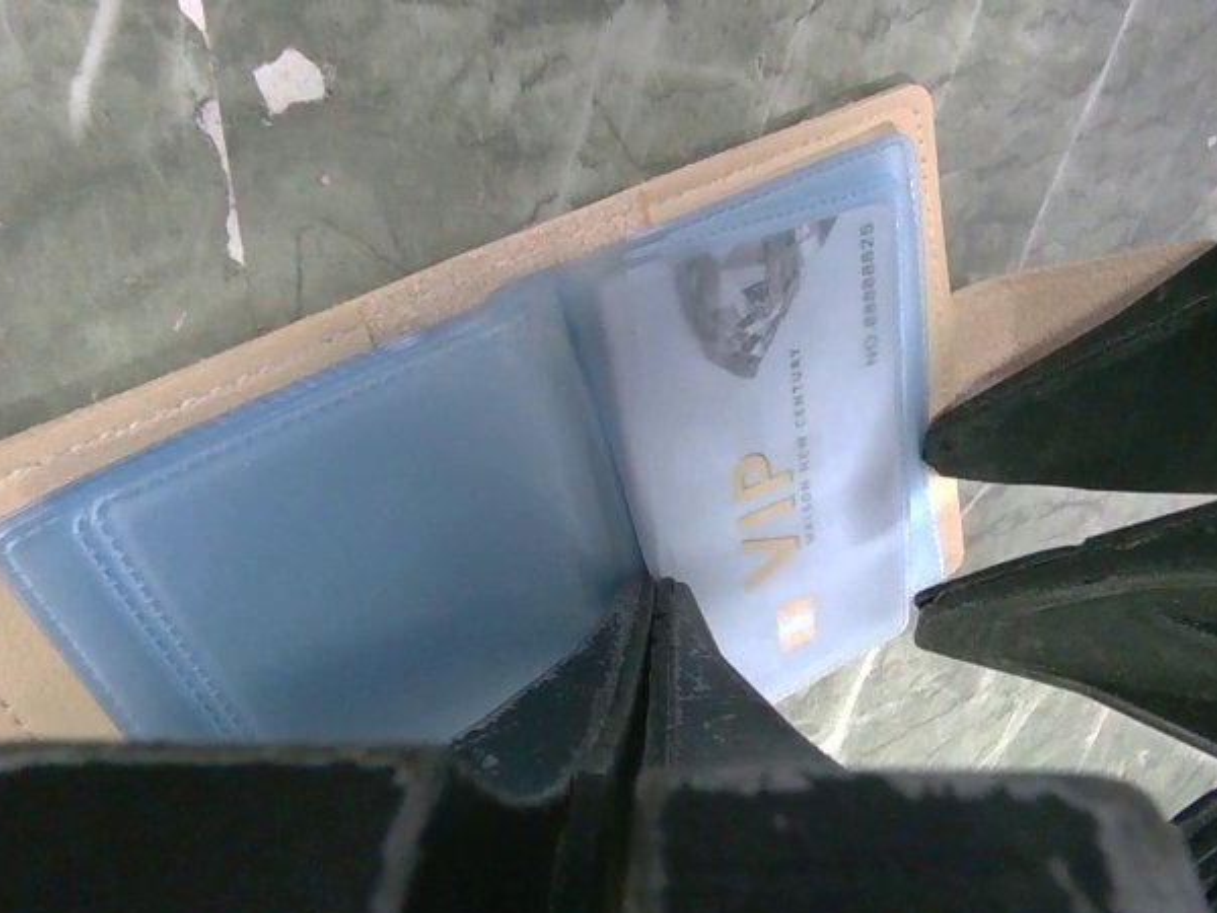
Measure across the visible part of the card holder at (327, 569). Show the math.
Physical size ≈ 13.9 cm
Opposite edges: (101, 705), (924, 379)
Apparent size = √((924 - 101)² + (705 - 379)²) = 885 px
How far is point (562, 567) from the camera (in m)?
0.135
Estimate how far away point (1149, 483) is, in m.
0.167
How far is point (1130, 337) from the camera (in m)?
0.146
